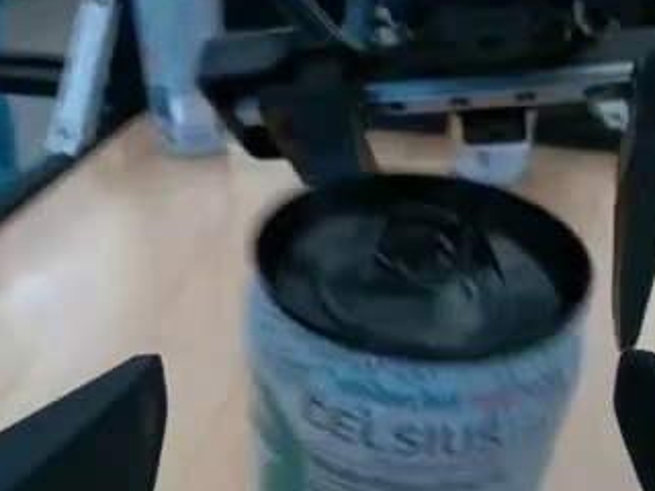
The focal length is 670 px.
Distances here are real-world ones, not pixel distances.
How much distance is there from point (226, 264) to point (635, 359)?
0.992 feet

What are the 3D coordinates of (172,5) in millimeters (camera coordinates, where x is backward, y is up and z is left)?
(-451, 160, 103)

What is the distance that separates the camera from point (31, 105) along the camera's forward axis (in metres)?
0.59

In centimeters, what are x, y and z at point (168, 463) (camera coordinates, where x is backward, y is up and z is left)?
(-26.1, -8.7, 6.3)

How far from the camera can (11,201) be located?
446mm

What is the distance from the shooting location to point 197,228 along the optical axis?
42.2 centimetres

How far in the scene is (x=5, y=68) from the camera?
63.4 cm

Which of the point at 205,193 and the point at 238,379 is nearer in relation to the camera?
the point at 238,379

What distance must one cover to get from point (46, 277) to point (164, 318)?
0.272 feet

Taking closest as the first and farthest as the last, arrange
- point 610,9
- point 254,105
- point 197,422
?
1. point 610,9
2. point 254,105
3. point 197,422

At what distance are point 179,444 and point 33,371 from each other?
87 millimetres

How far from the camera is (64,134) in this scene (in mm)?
524

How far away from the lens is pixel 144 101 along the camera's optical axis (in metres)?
0.59

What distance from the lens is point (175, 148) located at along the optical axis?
0.51 metres

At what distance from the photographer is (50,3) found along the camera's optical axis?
4.11 m

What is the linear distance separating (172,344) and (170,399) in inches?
1.54

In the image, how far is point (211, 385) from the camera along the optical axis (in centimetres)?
30.0

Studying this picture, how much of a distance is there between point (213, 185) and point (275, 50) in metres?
0.27

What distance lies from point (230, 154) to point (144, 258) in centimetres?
15.3

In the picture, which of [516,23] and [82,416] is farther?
[516,23]

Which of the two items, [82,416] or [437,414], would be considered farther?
[437,414]

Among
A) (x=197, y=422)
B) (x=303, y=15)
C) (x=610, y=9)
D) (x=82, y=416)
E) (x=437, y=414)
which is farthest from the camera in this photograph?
(x=303, y=15)

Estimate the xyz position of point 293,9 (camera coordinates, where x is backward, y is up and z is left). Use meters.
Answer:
(-0.530, 0.184, 0.027)
